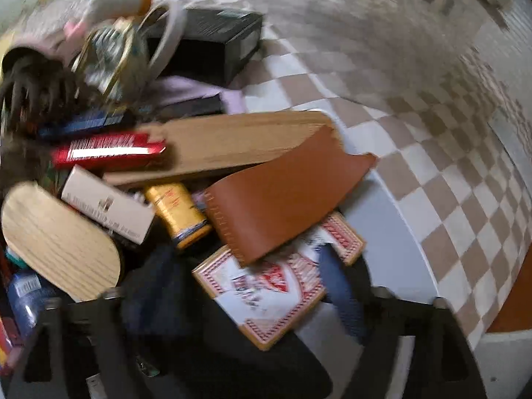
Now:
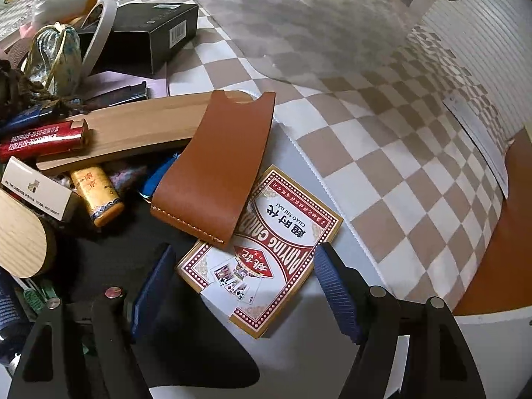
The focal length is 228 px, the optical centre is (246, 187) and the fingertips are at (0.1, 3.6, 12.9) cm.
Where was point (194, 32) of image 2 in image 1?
[259, 42]
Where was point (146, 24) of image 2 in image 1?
[217, 33]
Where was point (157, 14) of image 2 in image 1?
[226, 23]
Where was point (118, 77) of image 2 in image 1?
[187, 84]
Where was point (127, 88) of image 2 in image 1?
[201, 98]
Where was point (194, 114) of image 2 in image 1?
[281, 134]
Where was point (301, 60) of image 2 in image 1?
[365, 79]
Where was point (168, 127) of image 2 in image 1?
[257, 147]
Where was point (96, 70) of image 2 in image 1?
[163, 76]
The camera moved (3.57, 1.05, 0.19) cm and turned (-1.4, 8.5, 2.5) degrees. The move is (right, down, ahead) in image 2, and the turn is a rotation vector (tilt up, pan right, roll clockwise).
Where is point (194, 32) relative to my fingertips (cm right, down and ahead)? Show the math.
In image 1: (259, 42)
Lens distortion: too large to triangulate
Depth by eye ~ 21.4 cm
Right of the camera ~ -6.0 cm
Down from the camera ~ -17.9 cm
Offset = (right, down, depth) - fingertips = (-6.0, -17.9, 21.4) - (0.1, 3.6, 12.9) = (-6.1, -21.5, 8.5) cm
Would the fingertips close on that exact spot? no
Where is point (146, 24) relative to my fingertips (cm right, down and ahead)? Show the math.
In image 1: (217, 33)
Lens distortion: too large to triangulate
Depth by eye ~ 14.4 cm
Right of the camera ~ -8.7 cm
Down from the camera ~ -14.0 cm
Offset = (right, down, depth) - fingertips = (-8.7, -14.0, 14.4) - (0.1, 3.6, 12.9) = (-8.8, -17.6, 1.5) cm
Would the fingertips close on that exact spot? no
